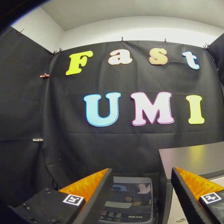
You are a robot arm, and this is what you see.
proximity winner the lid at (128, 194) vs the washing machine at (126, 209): washing machine
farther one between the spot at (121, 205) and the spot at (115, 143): spot at (115, 143)
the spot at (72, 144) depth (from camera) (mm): 995
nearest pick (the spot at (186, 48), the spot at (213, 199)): spot at (213, 199)
